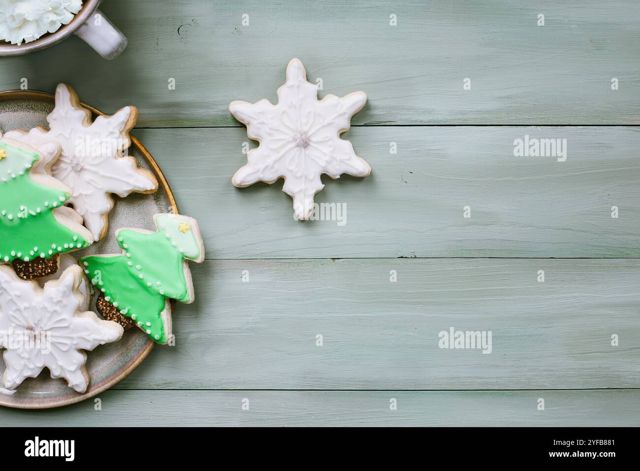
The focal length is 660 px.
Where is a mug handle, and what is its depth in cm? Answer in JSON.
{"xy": [102, 36], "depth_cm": 34.7}
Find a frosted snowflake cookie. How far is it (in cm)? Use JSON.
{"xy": [300, 138], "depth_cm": 39.1}
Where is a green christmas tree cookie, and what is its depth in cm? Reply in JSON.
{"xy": [149, 272], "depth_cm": 38.4}
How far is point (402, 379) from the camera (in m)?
0.42
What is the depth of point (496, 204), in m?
0.41
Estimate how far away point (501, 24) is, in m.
0.41
